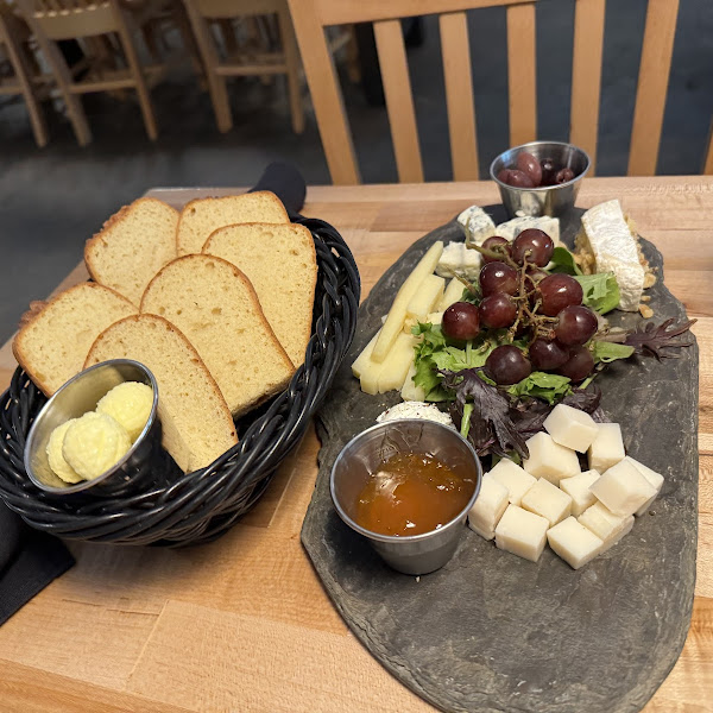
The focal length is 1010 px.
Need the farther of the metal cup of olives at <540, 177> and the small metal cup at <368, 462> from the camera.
The metal cup of olives

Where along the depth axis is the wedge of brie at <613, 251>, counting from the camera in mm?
556 mm

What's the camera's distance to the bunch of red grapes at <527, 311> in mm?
515 mm

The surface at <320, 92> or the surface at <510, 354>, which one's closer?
The surface at <510, 354>

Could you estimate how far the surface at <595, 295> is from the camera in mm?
550 mm

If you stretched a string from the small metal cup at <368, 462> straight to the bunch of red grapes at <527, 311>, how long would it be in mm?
116 mm

